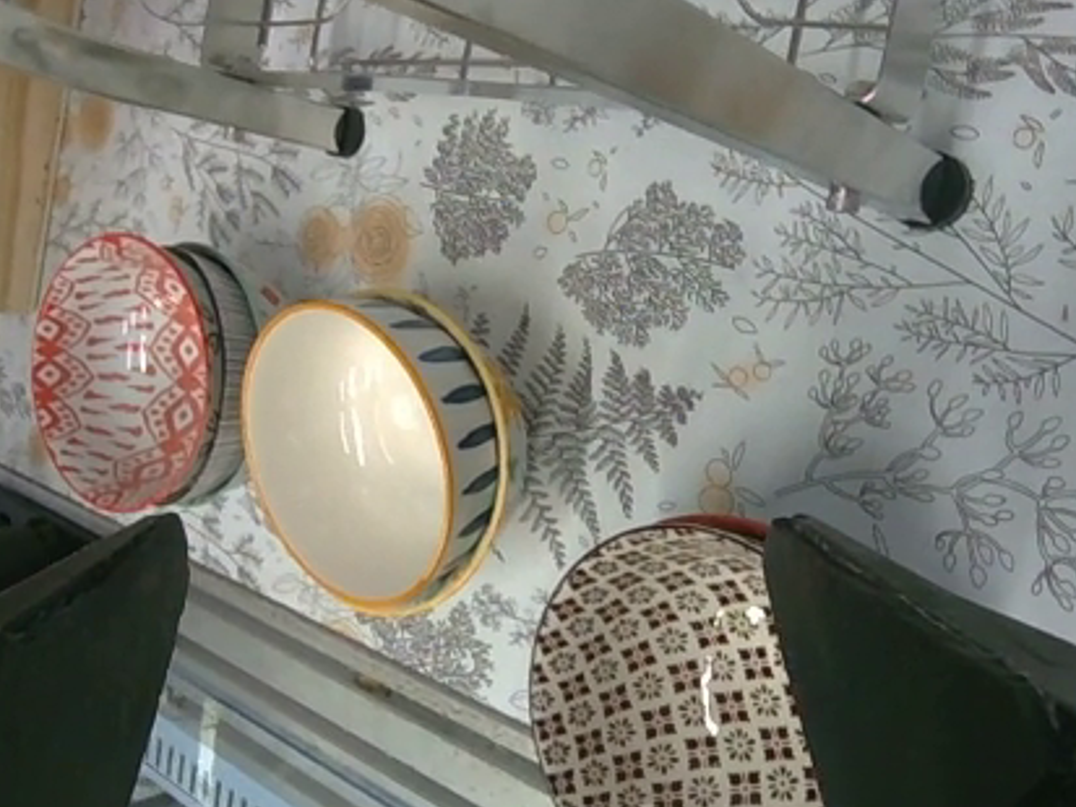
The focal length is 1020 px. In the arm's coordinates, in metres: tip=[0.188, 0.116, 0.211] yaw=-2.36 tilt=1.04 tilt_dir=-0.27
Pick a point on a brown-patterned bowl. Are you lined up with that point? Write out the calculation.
Brown-patterned bowl: at (668, 738)
Where the gripper would land if lowered straight down: (926, 405)
Gap right in the picture ≈ -0.067 m
Gap up in the picture ≈ -0.108 m
Picture right, in the arm's axes = (cos(yaw), sin(yaw)) = (cos(-2.36), sin(-2.36)) = (-0.710, -0.704)
Picture up, in the arm's axes = (-sin(yaw), cos(yaw)) = (0.704, -0.710)
Move = gap right * picture right + gap up * picture up = -0.067 * (-0.710, -0.704) + (-0.108) * (0.704, -0.710) = (-0.028, 0.124) m
Goal = tip + move = (0.188, 0.116) + (-0.028, 0.124) = (0.160, 0.240) m
Distance to move = sqrt((-0.028)^2 + 0.124^2) = 0.127 m
Lined up (within 0.02 m)? 0.127 >= 0.02, so no
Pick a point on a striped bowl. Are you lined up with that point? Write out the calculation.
Striped bowl: at (373, 449)
Where the gripper would land if lowered straight down: (926, 405)
Gap right in the picture ≈ -0.198 m
Gap up in the picture ≈ -0.025 m
Picture right, in the arm's axes = (cos(yaw), sin(yaw)) = (cos(-2.36), sin(-2.36)) = (-0.710, -0.704)
Picture up, in the arm's axes = (-sin(yaw), cos(yaw)) = (0.704, -0.710)
Move = gap right * picture right + gap up * picture up = -0.198 * (-0.710, -0.704) + (-0.025) * (0.704, -0.710) = (0.123, 0.157) m
Goal = tip + move = (0.188, 0.116) + (0.123, 0.157) = (0.311, 0.273) m
Distance to move = sqrt(0.123^2 + 0.157^2) = 0.199 m
Lined up (within 0.02 m)? 0.199 >= 0.02, so no
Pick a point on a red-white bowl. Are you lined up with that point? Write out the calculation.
Red-white bowl: at (123, 365)
Where the gripper would land if lowered straight down: (926, 405)
Gap right in the picture ≈ -0.346 m
Gap up in the picture ≈ 0.006 m
Picture right, in the arm's axes = (cos(yaw), sin(yaw)) = (cos(-2.36), sin(-2.36)) = (-0.710, -0.704)
Picture up, in the arm's axes = (-sin(yaw), cos(yaw)) = (0.704, -0.710)
Move = gap right * picture right + gap up * picture up = -0.346 * (-0.710, -0.704) + 0.006 * (0.704, -0.710) = (0.250, 0.239) m
Goal = tip + move = (0.188, 0.116) + (0.250, 0.239) = (0.438, 0.355) m
Distance to move = sqrt(0.250^2 + 0.239^2) = 0.346 m
Lined up (within 0.02 m)? 0.346 >= 0.02, so no
